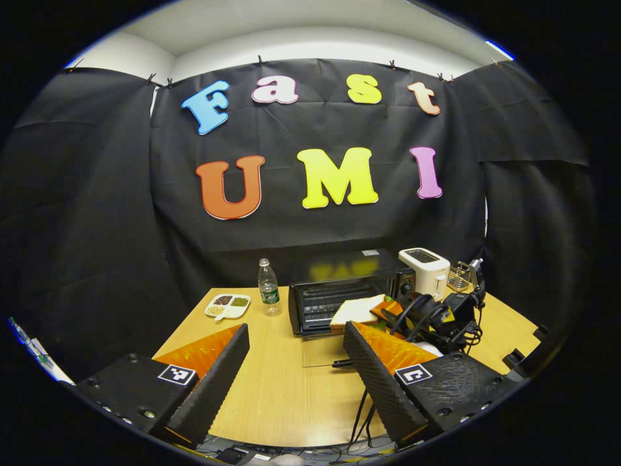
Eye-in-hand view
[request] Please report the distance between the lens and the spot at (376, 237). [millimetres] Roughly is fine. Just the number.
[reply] 878
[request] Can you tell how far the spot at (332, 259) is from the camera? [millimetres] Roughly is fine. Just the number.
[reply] 600
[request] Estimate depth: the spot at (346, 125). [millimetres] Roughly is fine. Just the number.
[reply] 804
